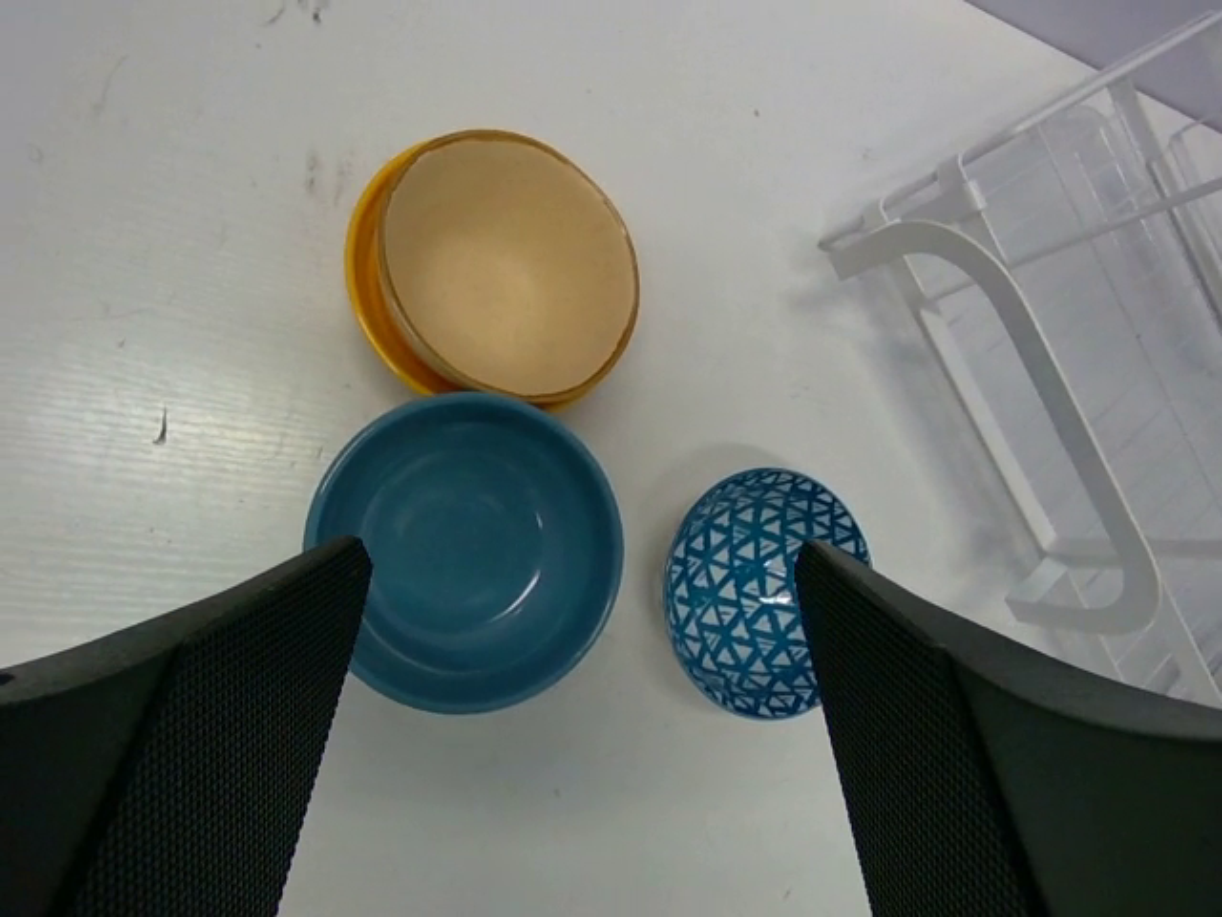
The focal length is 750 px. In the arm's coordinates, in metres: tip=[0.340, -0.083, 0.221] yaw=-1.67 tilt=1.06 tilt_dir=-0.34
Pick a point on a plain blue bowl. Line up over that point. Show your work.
Plain blue bowl: at (482, 511)
Where the gripper would land: (431, 554)
Gap right in the picture ≈ 0.019 m
Gap up in the picture ≈ 0.018 m
Picture right, in the arm's axes = (cos(yaw), sin(yaw)) = (cos(-1.67), sin(-1.67)) = (-0.099, -0.995)
Picture up, in the arm's axes = (-sin(yaw), cos(yaw)) = (0.995, -0.099)
Move = gap right × picture right + gap up × picture up = 0.019 × (-0.099, -0.995) + 0.018 × (0.995, -0.099) = (0.016, -0.021) m
Goal = tip + move = (0.340, -0.083) + (0.016, -0.021) = (0.356, -0.104) m
Length of the move = √(0.016² + (-0.021)²) = 0.026 m
Lined up before the move (within 0.02 m)? 0.026 ≥ 0.02, so no
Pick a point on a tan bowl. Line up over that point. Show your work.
Tan bowl: at (510, 285)
Where the gripper would land: (431, 554)
Gap right in the picture ≈ 0.036 m
Gap up in the picture ≈ 0.126 m
Picture right, in the arm's axes = (cos(yaw), sin(yaw)) = (cos(-1.67), sin(-1.67)) = (-0.099, -0.995)
Picture up, in the arm's axes = (-sin(yaw), cos(yaw)) = (0.995, -0.099)
Move = gap right × picture right + gap up × picture up = 0.036 × (-0.099, -0.995) + 0.126 × (0.995, -0.099) = (0.122, -0.048) m
Goal = tip + move = (0.340, -0.083) + (0.122, -0.048) = (0.462, -0.131) m
Length of the move = √(0.122² + (-0.048)²) = 0.131 m
Lined up before the move (within 0.02 m)? 0.131 ≥ 0.02, so no
